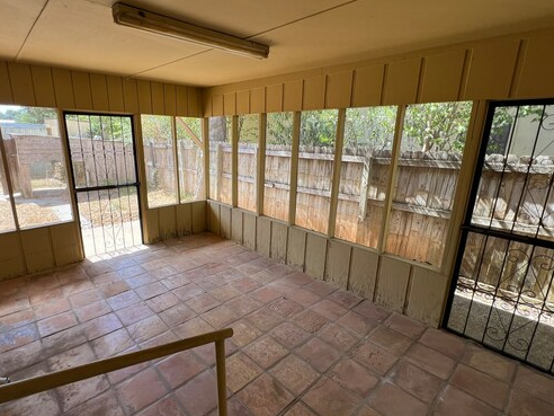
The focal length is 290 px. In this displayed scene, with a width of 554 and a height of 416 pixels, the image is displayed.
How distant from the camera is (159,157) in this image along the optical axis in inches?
182

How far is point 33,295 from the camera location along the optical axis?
292 cm

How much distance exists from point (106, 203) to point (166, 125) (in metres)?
1.57

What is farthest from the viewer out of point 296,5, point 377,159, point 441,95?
point 377,159

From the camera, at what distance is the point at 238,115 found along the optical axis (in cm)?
441

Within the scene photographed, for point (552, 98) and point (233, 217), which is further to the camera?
point (233, 217)

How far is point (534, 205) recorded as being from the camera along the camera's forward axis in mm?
2556

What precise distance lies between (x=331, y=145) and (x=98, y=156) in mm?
3183

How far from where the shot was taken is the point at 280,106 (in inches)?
148

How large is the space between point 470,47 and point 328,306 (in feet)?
8.53

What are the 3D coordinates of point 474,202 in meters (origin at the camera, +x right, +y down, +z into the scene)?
(1.67, -0.04, 2.67)

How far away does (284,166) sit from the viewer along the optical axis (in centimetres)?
398

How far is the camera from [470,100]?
2.55 m

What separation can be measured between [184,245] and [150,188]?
1.08 meters

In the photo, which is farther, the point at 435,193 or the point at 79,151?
the point at 79,151

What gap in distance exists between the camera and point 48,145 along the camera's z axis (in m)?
3.37

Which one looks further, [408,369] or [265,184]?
[265,184]

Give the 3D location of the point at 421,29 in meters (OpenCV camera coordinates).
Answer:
(1.01, -1.27, 2.19)

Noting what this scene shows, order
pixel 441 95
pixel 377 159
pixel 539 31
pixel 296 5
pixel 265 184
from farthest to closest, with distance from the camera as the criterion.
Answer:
1. pixel 265 184
2. pixel 377 159
3. pixel 441 95
4. pixel 539 31
5. pixel 296 5

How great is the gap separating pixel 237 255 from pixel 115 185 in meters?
2.10

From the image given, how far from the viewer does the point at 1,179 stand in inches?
120

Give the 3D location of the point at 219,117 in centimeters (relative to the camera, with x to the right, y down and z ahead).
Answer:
(-100, -151, 478)

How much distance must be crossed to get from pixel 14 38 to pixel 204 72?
191 cm
